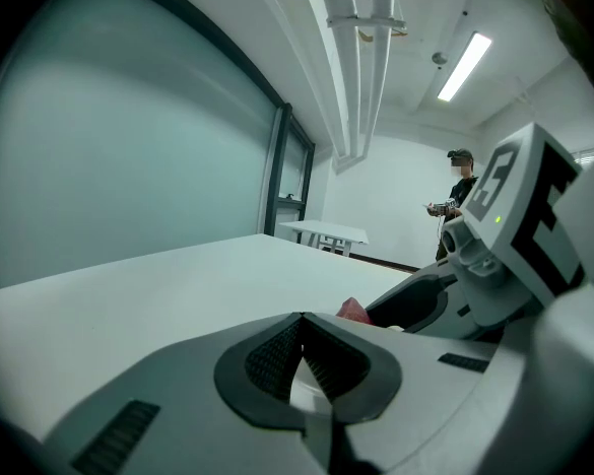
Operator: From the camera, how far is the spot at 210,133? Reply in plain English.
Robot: The z-distance from the camera to the spot at 210,133 is 0.68 metres.
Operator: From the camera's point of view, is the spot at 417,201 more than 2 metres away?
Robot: Yes.
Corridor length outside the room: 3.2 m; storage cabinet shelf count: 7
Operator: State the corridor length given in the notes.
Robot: 3.2 m
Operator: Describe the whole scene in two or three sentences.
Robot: A wide-angle view shows a room with white walls, pipes along the ceiling and a large frosted panel on the left. A pale tabletop stretches out beyond a grey gripper with dark jaws, and another similar device with black-and-white markings is on the right. In the background, a person in dark clothes and a cap stands holding something near a small white table.
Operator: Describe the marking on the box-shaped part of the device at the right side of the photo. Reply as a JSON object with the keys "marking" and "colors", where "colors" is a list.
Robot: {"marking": "blocky square-edged pattern like a fiducial tag", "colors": ["black", "white"]}
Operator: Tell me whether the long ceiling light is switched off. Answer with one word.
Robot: No
